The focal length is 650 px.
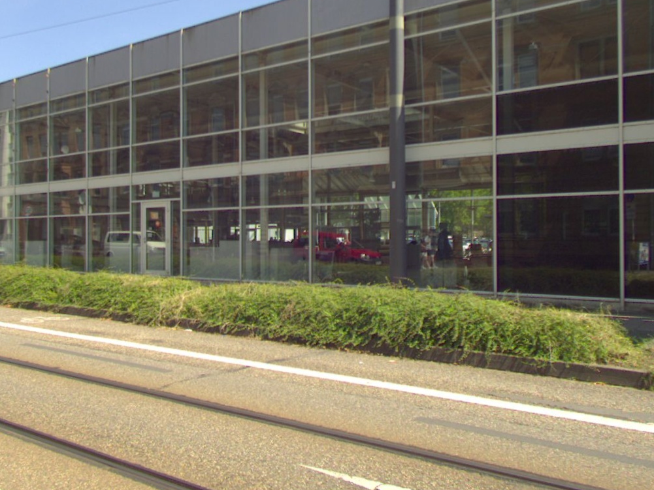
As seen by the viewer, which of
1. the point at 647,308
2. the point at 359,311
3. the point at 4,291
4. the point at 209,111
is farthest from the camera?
the point at 209,111

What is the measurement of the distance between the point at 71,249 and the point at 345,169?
47.2 feet

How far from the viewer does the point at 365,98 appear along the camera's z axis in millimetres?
23952

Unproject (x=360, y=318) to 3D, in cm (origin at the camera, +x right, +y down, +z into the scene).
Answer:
(43, 97, 897)

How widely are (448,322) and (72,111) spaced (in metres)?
18.3

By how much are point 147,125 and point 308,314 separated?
725 inches

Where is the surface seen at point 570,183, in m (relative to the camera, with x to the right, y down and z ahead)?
(13.26, -3.33, 38.09)

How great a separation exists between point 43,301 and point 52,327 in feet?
9.32

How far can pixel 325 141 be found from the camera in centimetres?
3187

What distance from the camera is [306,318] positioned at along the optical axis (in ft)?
31.2

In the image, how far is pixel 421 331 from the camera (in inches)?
330

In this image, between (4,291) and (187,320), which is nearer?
(187,320)

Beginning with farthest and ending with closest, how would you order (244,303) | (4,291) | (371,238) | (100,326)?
(371,238)
(4,291)
(100,326)
(244,303)

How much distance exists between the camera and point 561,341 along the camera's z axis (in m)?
7.77

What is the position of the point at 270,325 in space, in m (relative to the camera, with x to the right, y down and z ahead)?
(-0.86, 1.17, 9.81)

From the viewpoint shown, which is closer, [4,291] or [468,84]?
[4,291]

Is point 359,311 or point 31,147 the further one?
point 31,147

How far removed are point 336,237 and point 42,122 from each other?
1618 centimetres

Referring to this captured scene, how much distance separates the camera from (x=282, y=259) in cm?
1770

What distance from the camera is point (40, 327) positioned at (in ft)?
35.2

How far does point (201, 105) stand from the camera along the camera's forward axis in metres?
24.4

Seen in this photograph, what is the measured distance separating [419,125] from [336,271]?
11796mm

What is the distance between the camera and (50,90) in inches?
835
